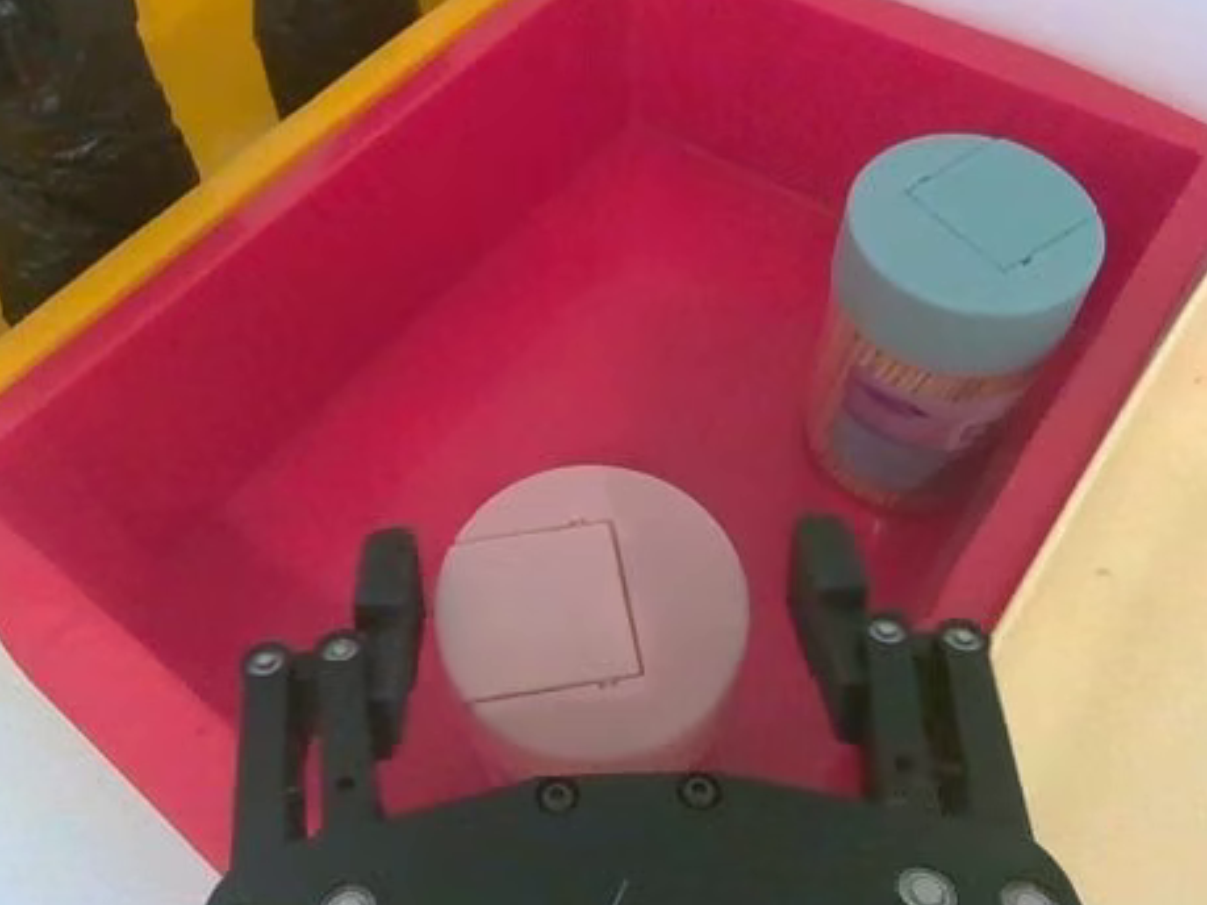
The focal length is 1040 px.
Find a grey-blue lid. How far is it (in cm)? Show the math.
Location: (971, 245)
Edge pixels: (849, 195), (1077, 309)
Size in the image = sqrt((1077 - 849)^2 + (309 - 195)^2) = 255 px
Real size: about 4.7 cm
Distance = focal length * real size / size in the image = 1040 * 4.7 / 255 = 19.2 cm
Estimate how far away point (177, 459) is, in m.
0.240
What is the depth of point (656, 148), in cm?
32.7
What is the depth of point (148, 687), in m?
0.168
